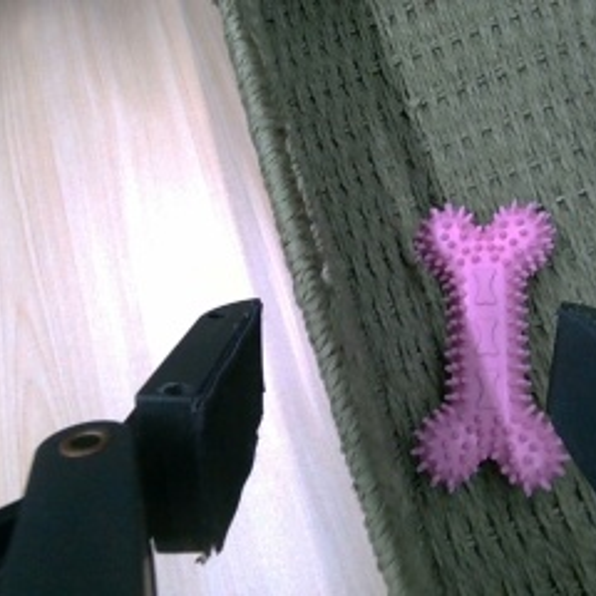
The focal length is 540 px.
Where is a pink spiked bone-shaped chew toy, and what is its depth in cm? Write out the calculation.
Position in the image: (487, 423)
Edge pixels: (483, 228), (491, 459)
Apparent size = √((491 − 483)² + (459 − 228)²) = 231 px
Actual size ≈ 9.3 cm
Distance = focal length × actual size ÷ apparent size = 540 × 9.3 ÷ 231 = 21.7 cm
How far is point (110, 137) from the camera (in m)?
0.31
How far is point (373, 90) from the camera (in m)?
0.28
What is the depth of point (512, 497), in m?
0.22
